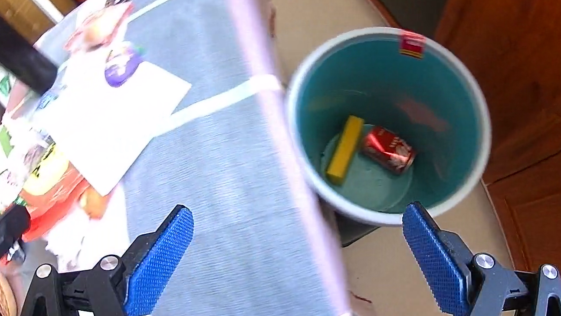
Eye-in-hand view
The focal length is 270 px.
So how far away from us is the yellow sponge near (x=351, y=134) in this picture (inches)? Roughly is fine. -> 18 inches
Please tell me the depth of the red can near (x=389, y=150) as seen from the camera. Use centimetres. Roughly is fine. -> 46 centimetres
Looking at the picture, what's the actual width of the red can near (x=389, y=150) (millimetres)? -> 59 millimetres
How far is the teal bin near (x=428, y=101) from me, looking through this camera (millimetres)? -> 368 millimetres
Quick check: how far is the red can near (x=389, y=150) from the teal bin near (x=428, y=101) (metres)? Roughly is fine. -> 0.12 metres
